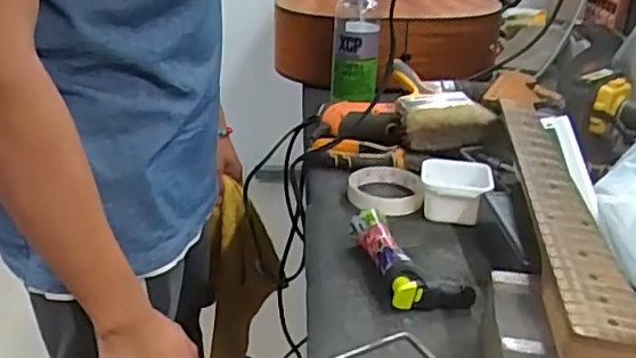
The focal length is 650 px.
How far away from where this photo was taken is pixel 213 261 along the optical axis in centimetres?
106.2

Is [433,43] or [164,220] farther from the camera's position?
[433,43]

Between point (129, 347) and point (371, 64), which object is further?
point (371, 64)

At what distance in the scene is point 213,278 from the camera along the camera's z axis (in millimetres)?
1084

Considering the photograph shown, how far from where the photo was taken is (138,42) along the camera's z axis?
1.975 ft

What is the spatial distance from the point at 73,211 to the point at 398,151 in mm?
393

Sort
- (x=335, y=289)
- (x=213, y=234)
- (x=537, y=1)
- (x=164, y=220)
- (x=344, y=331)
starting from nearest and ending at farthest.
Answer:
(x=344, y=331)
(x=335, y=289)
(x=164, y=220)
(x=213, y=234)
(x=537, y=1)

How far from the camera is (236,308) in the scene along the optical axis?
111.5cm

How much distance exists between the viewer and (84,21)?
1.854 feet

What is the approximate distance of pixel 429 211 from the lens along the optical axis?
68.4 centimetres

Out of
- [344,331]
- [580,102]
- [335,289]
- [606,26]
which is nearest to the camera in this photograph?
[344,331]

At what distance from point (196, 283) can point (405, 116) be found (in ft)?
1.624

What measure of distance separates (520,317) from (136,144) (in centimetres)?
37.6

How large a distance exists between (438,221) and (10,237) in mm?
428

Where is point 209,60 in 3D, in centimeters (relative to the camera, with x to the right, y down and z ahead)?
(-11.0, -11.9, 66.2)

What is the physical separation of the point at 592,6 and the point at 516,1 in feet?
0.639

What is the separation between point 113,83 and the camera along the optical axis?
0.598 metres

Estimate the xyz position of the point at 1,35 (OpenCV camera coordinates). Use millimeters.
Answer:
(-226, -102, 467)

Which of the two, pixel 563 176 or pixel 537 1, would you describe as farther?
pixel 537 1

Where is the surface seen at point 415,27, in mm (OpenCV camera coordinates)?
(149, -230, 999)

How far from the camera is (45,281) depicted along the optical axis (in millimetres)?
623

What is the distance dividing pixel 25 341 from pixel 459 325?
1611mm

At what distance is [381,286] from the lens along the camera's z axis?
570 millimetres
